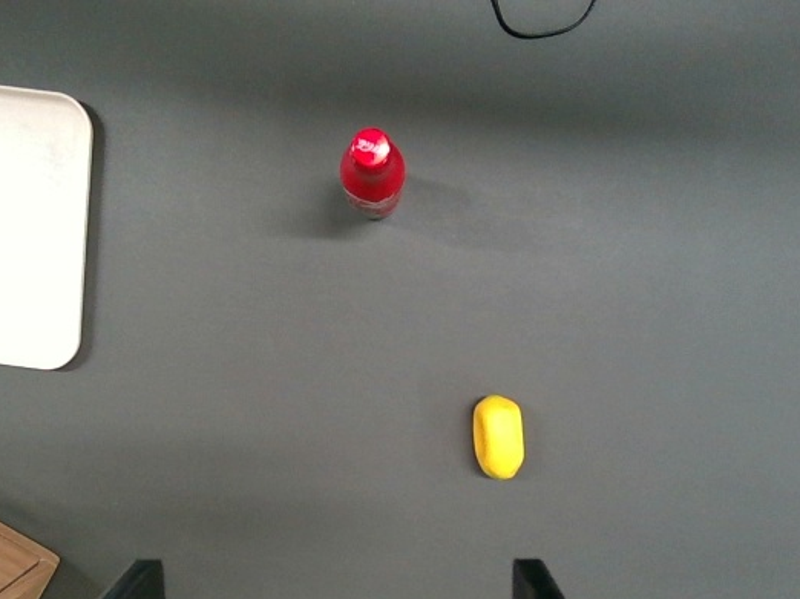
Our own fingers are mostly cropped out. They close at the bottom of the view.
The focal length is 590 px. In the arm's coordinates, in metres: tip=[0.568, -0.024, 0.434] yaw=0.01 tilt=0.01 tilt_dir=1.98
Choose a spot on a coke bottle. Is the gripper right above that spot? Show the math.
Coke bottle: at (371, 173)
Spot straight below the gripper: (364, 370)
Error right in the image ≈ 0.012 m
Error up in the image ≈ 0.157 m
Image right, in the arm's axes = (cos(yaw), sin(yaw)) = (cos(0.01), sin(0.01)) = (1.000, 0.010)
Image up, in the arm's axes = (-sin(yaw), cos(yaw)) = (-0.010, 1.000)
Move = error right × image right + error up × image up = 0.012 × (1.000, 0.010) + 0.157 × (-0.010, 1.000) = (0.010, 0.157) m
New position = tip + move = (0.568, -0.024) + (0.010, 0.157) = (0.578, 0.133) m
Distance to move = √(0.010² + 0.157²) = 0.157 m
Lined up (within 0.02 m)? 0.157 ≥ 0.02, so no
